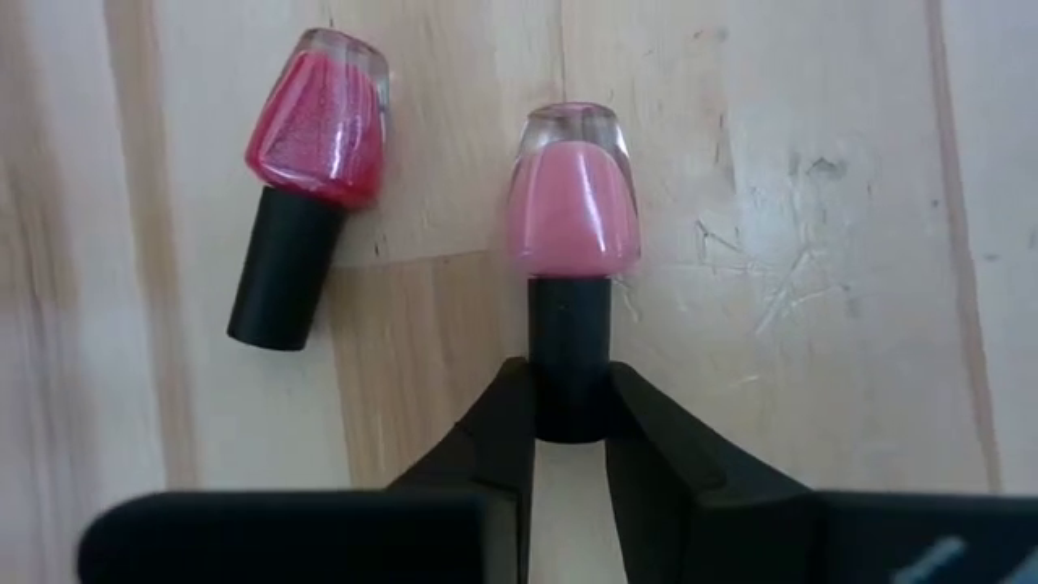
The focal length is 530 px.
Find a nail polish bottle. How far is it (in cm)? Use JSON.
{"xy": [315, 154], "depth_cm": 10.7}
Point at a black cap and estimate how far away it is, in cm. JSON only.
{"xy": [297, 226], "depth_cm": 10.7}
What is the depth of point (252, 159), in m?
0.106
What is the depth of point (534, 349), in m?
0.102
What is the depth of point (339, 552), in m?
0.036
